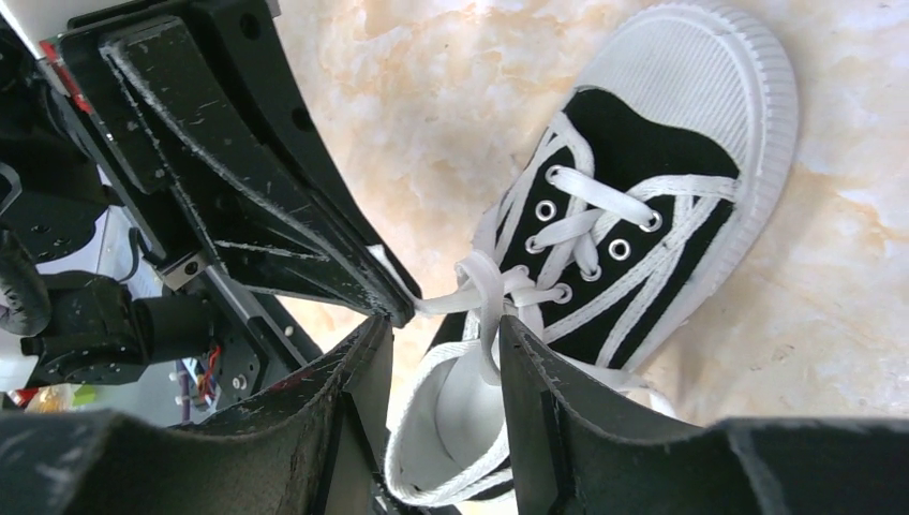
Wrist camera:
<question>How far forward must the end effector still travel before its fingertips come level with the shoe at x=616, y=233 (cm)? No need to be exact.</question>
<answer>Approximately 5 centimetres</answer>
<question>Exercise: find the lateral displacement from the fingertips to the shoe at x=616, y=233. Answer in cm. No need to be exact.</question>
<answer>Right by 7 centimetres</answer>
